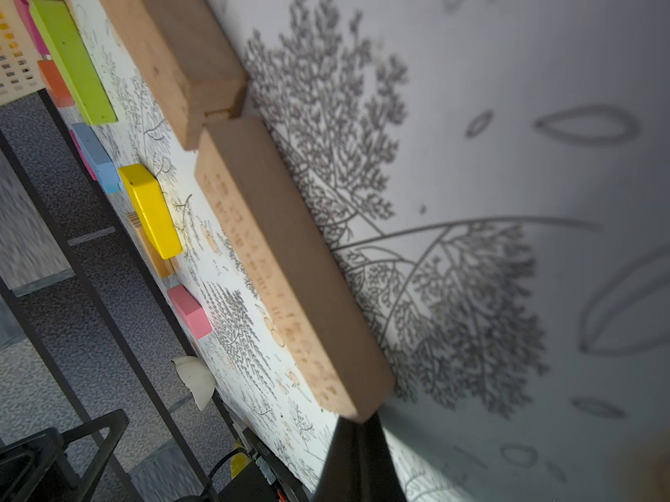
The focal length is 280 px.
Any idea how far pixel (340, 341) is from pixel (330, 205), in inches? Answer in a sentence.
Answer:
It's about 1.2 in.
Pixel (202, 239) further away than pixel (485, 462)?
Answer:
Yes
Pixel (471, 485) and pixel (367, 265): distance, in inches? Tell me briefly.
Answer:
About 2.4 in.
